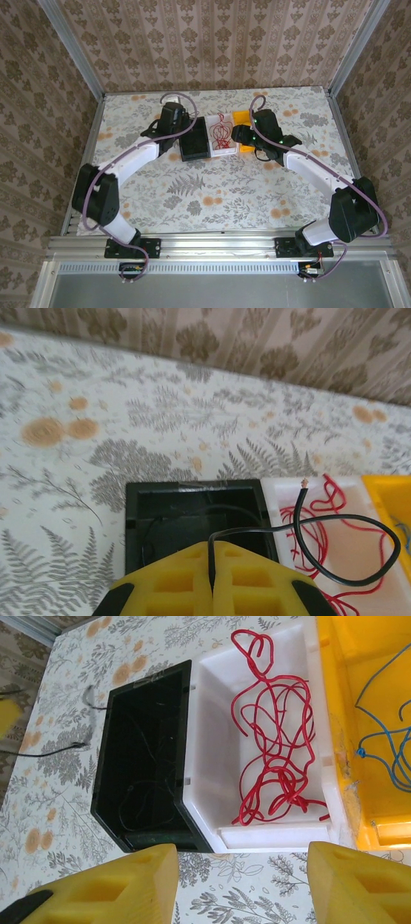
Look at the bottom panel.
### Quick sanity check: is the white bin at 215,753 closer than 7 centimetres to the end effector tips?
no

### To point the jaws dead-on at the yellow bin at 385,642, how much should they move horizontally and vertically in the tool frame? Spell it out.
thirteen centimetres right, then five centimetres up

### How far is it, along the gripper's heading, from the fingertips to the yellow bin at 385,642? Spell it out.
nineteen centimetres

